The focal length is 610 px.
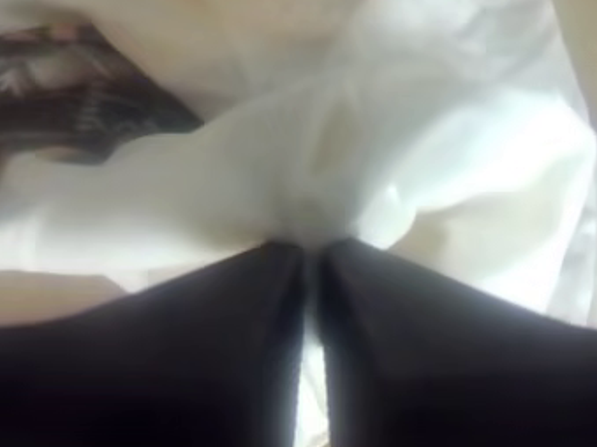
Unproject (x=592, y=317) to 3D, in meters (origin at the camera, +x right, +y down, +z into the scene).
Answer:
(0.102, 0.037, 0.195)

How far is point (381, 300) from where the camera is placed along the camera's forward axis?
7.2cm

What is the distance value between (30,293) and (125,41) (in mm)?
127

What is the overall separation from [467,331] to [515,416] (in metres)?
0.02

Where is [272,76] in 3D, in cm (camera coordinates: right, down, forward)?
(-1.0, -5.2, 21.1)

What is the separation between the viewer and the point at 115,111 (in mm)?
246

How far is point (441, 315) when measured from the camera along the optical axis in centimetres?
6.6

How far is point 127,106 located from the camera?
0.24 meters

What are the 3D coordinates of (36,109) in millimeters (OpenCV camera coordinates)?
(-120, -47, 254)

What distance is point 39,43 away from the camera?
10.02 inches

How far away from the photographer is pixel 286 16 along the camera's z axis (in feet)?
0.68

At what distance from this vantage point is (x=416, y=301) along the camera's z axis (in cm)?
7.1

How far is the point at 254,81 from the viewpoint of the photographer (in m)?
0.21

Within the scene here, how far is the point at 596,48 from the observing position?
285 mm
